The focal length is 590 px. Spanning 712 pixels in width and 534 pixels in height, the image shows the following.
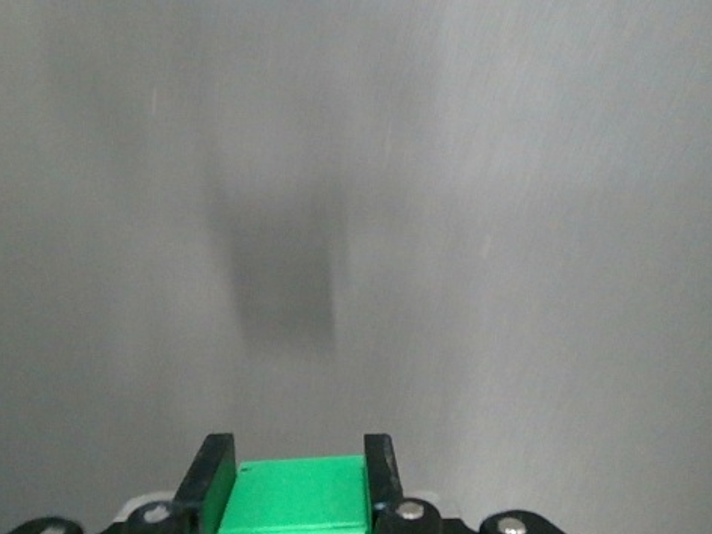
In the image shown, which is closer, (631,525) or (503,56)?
(503,56)

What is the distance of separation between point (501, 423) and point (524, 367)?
0.079ft

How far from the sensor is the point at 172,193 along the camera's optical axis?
221mm

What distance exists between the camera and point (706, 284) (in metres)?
0.215

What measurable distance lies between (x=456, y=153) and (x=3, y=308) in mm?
190

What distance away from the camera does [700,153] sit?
207 mm

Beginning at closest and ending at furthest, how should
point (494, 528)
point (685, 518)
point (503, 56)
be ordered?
point (494, 528)
point (503, 56)
point (685, 518)

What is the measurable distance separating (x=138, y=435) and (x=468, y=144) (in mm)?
176

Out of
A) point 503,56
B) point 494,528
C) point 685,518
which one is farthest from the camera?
point 685,518

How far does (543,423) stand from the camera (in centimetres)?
22.8

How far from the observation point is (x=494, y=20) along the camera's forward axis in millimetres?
204

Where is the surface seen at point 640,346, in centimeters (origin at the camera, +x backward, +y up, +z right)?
(-22.0, -3.0, 10.6)

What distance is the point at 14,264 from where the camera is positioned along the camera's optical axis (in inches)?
9.02

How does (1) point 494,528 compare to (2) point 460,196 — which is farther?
(2) point 460,196

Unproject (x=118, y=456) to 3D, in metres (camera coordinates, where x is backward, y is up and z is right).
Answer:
(-0.241, -0.080, -0.100)

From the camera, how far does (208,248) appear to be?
0.224 metres

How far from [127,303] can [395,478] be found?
143mm

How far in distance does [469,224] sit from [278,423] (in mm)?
109

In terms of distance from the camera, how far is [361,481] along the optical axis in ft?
0.482

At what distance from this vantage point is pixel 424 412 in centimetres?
23.0

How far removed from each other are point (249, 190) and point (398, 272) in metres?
0.064

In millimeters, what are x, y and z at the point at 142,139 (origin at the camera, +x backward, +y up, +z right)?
(-218, 48, -81)

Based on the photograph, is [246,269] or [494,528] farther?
[246,269]
